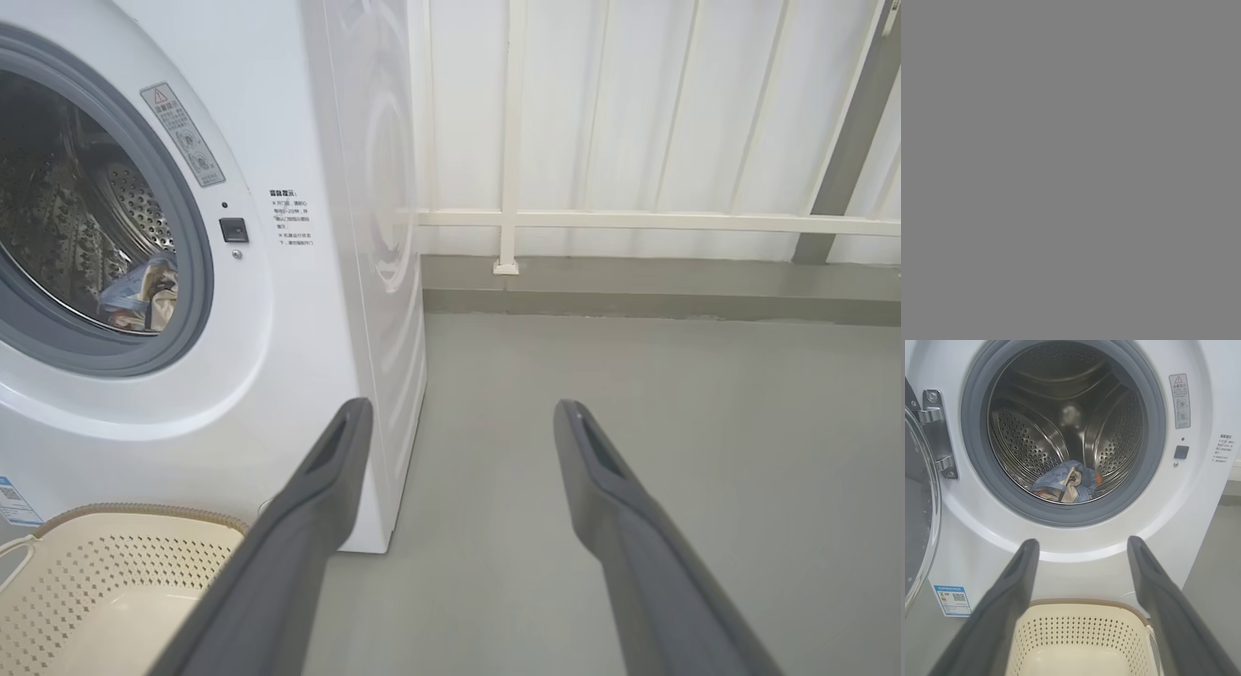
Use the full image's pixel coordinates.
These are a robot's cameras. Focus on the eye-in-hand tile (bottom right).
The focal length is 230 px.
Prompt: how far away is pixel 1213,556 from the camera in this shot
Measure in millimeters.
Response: 861 mm

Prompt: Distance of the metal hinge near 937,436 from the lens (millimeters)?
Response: 373 mm

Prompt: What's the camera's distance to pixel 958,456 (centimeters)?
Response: 40.4 cm

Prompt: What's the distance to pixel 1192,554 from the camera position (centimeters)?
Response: 47.4 cm

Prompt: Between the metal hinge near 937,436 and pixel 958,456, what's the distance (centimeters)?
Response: 4.4 cm

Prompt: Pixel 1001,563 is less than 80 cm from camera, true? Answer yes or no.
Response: Yes

